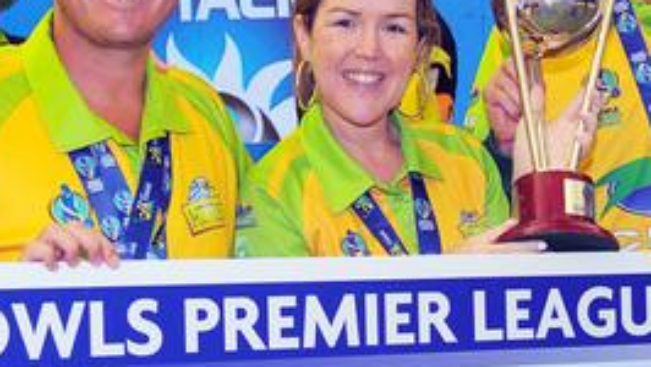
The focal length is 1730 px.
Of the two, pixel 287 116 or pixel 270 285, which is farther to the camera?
pixel 287 116

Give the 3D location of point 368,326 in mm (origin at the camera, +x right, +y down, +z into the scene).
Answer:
(55, 185, 2250)

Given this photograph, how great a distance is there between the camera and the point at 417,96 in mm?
3205

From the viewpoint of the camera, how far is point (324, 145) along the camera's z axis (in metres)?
2.75

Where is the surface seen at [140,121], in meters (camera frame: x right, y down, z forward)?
(-0.29, -0.10, 2.67)

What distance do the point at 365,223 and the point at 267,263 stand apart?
20.4 inches

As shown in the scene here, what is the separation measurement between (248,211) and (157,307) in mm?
553

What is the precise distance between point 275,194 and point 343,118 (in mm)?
166

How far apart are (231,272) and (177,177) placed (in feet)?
1.53

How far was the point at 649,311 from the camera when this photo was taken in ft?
7.95

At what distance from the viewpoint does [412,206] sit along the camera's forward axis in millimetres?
2744

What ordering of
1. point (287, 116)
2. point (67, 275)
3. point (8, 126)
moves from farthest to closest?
point (287, 116) → point (8, 126) → point (67, 275)

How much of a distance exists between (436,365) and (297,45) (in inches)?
30.5

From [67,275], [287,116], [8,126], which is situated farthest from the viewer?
[287,116]

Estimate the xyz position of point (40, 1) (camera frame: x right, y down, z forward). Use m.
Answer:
(-1.04, -0.66, 6.24)

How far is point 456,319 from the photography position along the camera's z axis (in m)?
2.30

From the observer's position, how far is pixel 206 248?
2598 mm

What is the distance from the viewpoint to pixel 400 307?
7.42ft

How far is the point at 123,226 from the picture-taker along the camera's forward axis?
2520 mm

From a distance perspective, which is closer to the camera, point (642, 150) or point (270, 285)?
point (270, 285)

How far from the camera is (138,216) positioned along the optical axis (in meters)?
2.53

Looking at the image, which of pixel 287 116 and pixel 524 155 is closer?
pixel 524 155

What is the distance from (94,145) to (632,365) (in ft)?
2.76
